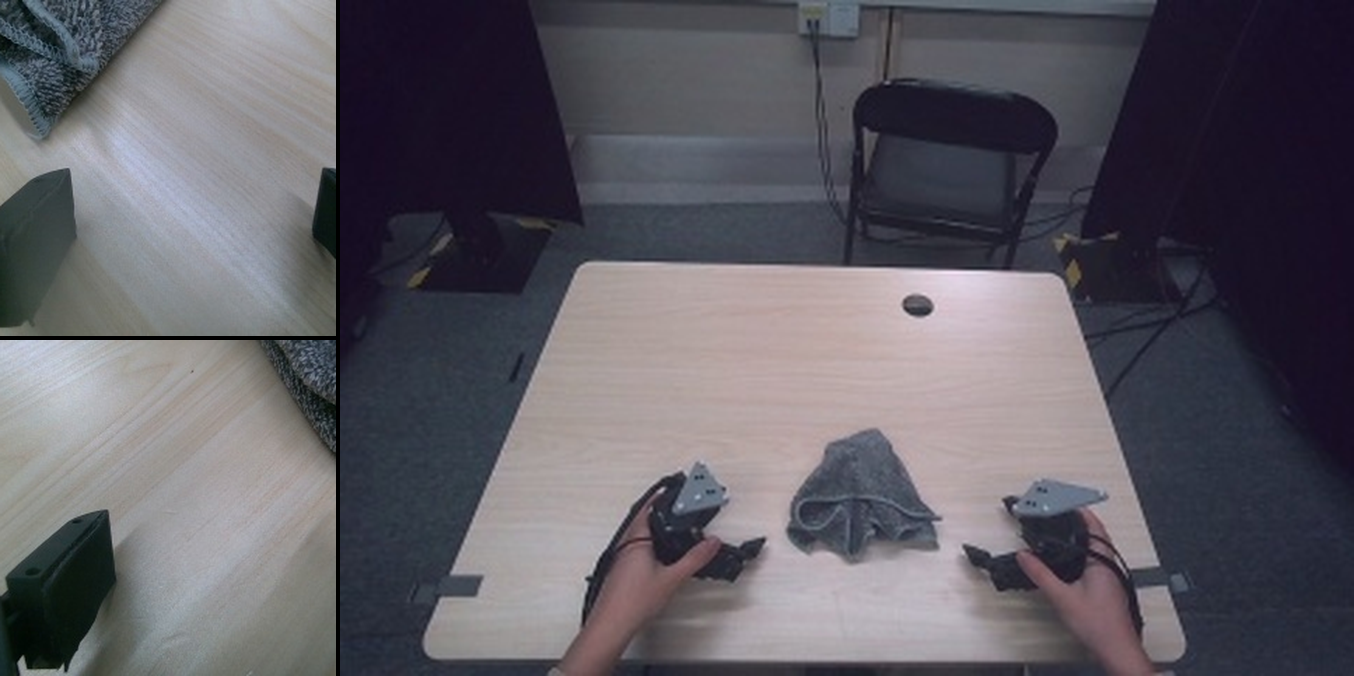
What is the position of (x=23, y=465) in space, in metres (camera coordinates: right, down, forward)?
(-0.058, -0.017, 0.130)

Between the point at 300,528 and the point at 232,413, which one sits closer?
the point at 300,528

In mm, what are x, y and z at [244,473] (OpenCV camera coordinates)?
(30, -14, 118)

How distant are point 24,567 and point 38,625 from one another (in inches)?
0.47

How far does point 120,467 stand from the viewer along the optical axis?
0.409ft

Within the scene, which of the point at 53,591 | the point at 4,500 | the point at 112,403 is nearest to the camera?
the point at 53,591

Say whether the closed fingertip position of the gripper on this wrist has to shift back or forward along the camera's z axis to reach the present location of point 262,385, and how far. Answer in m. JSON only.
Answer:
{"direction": "forward", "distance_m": 0.031}

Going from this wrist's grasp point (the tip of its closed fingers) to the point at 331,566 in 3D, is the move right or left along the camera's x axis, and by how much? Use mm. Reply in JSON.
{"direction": "right", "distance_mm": 32}

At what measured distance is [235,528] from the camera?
107 millimetres

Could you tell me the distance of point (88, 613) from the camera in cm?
7.8

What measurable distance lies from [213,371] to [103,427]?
0.203 ft

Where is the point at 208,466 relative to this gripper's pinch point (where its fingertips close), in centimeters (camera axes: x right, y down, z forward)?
(-0.7, -2.3, 1.1)

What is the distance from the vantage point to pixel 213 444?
0.415 feet

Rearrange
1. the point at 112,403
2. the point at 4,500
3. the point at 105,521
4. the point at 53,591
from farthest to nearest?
the point at 112,403 > the point at 4,500 > the point at 105,521 > the point at 53,591

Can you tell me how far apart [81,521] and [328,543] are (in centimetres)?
8.1

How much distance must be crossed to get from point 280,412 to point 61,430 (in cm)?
9.8

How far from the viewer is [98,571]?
82mm

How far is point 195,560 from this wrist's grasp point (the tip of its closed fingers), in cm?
1.9

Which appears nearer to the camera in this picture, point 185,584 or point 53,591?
point 53,591

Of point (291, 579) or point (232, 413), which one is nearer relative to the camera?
point (291, 579)

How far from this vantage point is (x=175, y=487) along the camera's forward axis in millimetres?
118

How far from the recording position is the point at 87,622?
7.7 cm

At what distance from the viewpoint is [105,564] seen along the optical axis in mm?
86

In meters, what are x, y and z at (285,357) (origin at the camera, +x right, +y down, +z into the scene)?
(0.055, -0.071, 0.136)

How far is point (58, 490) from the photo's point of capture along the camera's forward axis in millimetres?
122

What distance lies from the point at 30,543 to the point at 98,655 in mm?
46
